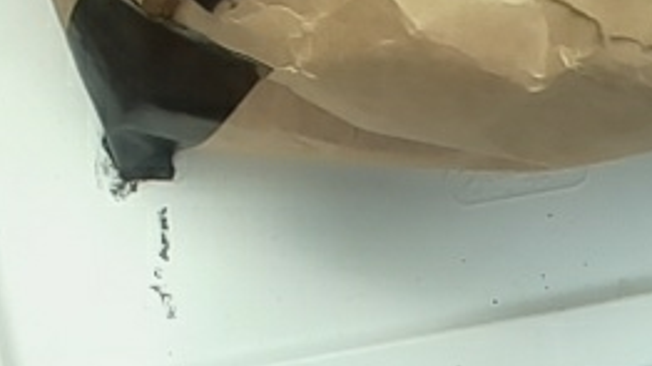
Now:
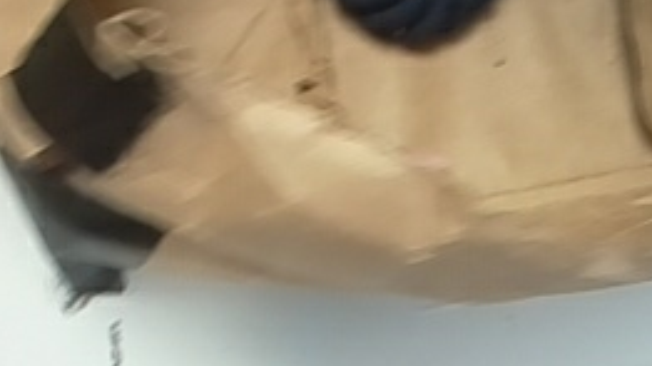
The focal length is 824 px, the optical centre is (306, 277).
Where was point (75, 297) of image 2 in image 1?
[124, 182]
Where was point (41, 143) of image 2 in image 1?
out of view
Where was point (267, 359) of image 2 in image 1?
[314, 249]
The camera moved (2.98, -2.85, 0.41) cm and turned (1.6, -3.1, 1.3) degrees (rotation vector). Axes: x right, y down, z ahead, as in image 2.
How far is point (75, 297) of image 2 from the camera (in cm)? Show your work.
Same point in image 1: (124, 182)
Lens distortion: small
With the camera's turn undone = (124, 182) rotated by (-1.6, 3.1, -1.3) degrees = (169, 210)
Shift in x = 169 - 75 = 94 px
Pixels from centre = 169 - 306 = -137 px
Depth = (focal length * move right - pixels from centre * move ahead) / shift = (824 * 2.98 - (-137) * 0.41) / 94 = (2455.52 - (-56.17)) / 94 = 2511.69 / 94 = 26.7 cm
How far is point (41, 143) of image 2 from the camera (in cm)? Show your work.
Same point in image 1: out of view, so can't triangulate
Depth by eye: about 15.7 cm
